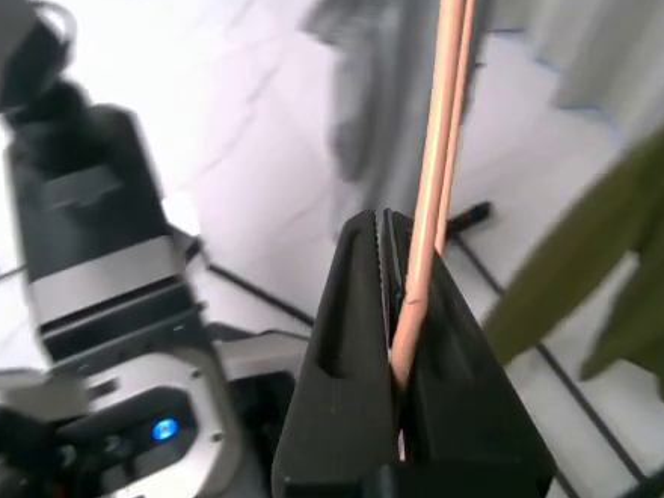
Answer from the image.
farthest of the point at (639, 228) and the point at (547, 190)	The point at (547, 190)
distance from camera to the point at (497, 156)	1.42 meters
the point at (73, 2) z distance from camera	1.87 meters
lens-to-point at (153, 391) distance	0.42 meters
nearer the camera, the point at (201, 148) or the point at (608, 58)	The point at (608, 58)
